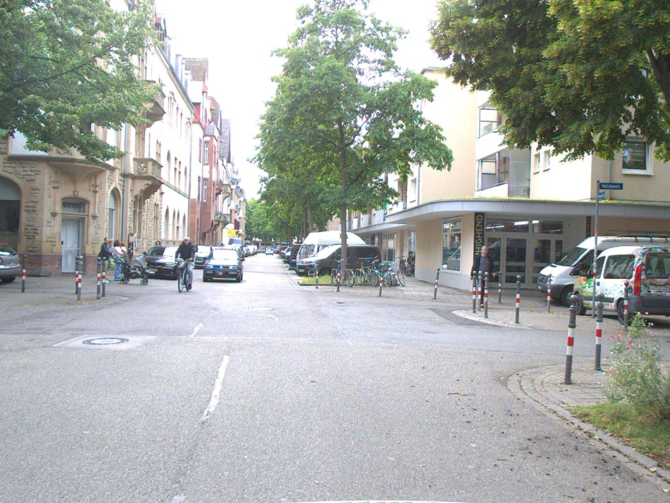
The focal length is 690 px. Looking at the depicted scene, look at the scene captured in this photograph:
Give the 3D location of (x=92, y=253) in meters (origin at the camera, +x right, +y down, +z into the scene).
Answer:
(-10.22, 0.08, 29.26)

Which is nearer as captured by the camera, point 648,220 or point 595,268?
point 595,268

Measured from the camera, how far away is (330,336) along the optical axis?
451 inches

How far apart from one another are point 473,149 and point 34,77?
93.2 ft

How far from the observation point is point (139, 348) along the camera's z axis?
10.2m

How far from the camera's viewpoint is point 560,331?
45.1ft

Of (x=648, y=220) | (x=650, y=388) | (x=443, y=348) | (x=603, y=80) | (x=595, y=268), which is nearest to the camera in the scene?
(x=650, y=388)

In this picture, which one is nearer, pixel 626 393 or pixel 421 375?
pixel 626 393

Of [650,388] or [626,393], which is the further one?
[626,393]

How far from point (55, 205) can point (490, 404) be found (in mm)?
24957

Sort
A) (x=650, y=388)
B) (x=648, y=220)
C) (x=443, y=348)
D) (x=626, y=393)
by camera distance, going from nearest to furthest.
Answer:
(x=650, y=388), (x=626, y=393), (x=443, y=348), (x=648, y=220)

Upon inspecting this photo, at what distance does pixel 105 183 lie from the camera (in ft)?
96.9

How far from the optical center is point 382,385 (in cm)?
744

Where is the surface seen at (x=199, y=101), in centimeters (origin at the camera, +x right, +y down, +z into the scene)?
(-1278, -1346, 6489)

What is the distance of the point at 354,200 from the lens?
3328 cm

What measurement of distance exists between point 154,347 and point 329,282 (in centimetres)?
1922

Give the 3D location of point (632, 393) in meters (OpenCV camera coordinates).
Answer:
(2.58, 1.17, 5.89)

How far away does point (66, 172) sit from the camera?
28.3 m

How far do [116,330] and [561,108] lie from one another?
11.4 meters

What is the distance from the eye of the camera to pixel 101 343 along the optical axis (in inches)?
417

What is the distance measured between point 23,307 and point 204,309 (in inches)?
155

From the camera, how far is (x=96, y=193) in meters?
29.3

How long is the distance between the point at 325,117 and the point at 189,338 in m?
19.5
